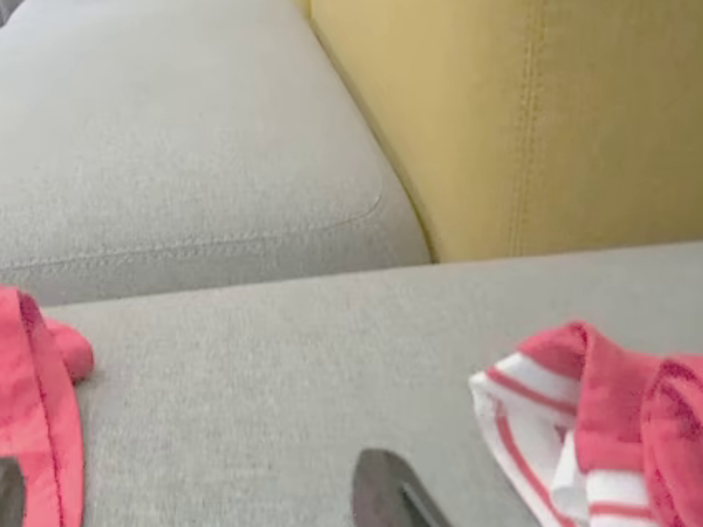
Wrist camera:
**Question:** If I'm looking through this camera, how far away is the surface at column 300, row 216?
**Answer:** Its depth is about 57.6 cm.

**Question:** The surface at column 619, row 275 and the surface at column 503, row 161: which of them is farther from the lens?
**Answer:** The surface at column 503, row 161.

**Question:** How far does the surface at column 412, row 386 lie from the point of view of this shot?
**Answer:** Close to 29.5 cm.

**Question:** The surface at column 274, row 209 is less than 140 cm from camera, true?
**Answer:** Yes.

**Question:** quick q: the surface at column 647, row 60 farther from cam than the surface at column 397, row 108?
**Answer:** No.

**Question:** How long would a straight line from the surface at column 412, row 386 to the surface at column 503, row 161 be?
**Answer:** It comes to 26.8 cm.

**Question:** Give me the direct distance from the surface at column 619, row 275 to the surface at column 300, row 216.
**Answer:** roughly 24.2 cm

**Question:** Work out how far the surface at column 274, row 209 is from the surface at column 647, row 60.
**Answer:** It's about 23.1 cm.

